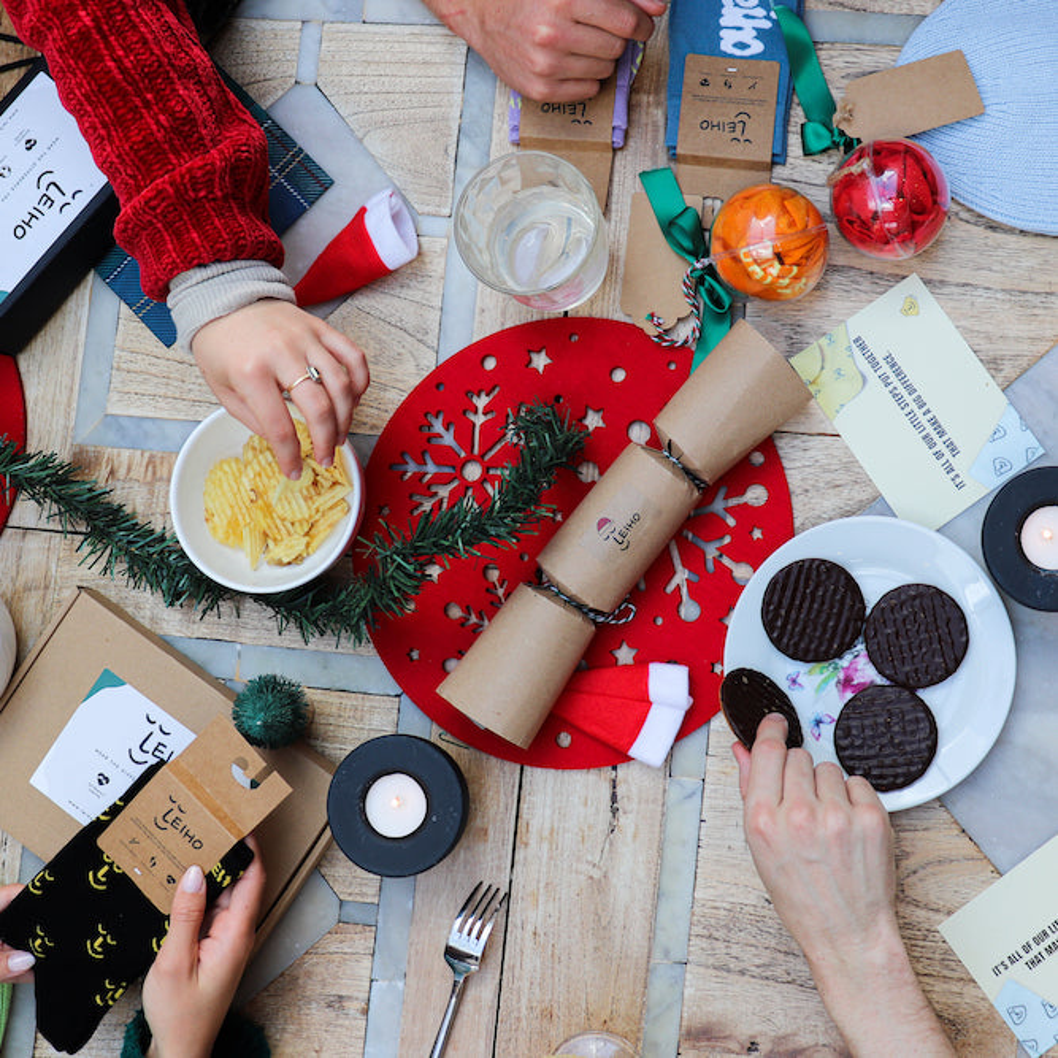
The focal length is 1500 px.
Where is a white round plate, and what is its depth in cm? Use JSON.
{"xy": [835, 681], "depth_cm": 101.3}
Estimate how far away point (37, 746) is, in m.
1.07
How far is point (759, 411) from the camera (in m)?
0.97
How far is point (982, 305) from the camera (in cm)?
101.5
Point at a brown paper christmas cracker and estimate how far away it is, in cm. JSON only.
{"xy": [622, 533], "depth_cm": 97.8}
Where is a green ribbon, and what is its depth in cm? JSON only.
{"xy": [698, 257], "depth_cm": 103.4}
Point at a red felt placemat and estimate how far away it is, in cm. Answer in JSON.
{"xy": [473, 459], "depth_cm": 105.2}
